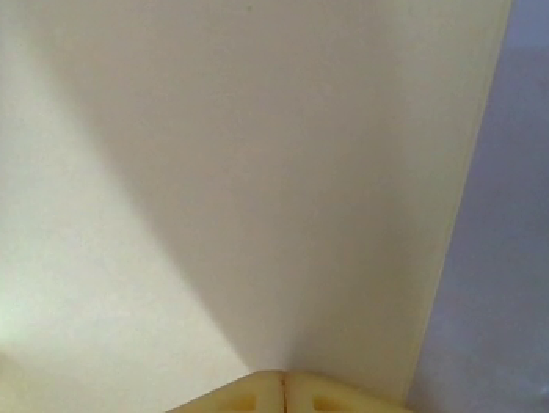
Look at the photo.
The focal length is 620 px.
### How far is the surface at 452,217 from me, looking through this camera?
7.3cm

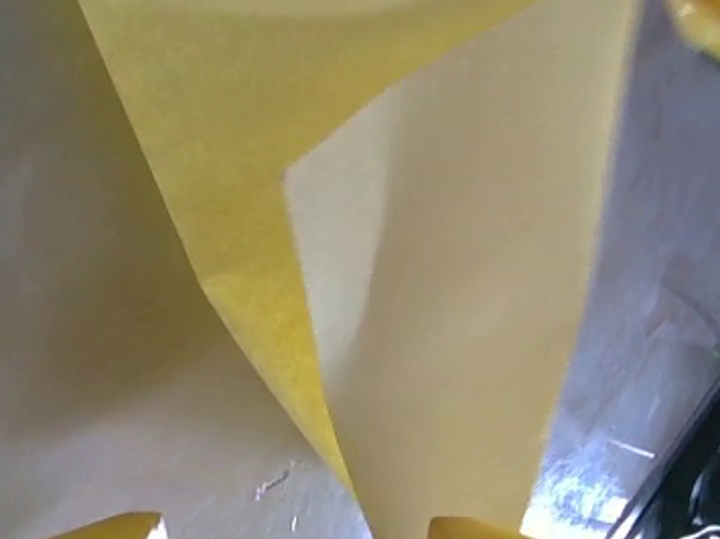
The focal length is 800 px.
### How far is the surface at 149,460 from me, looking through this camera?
11.2cm

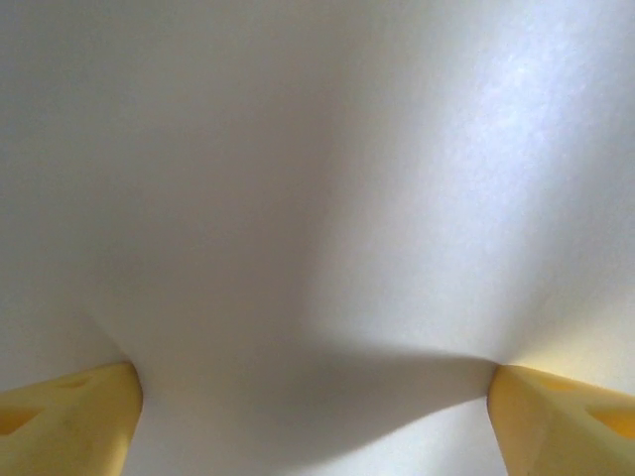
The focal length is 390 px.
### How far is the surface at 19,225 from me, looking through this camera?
7.2cm

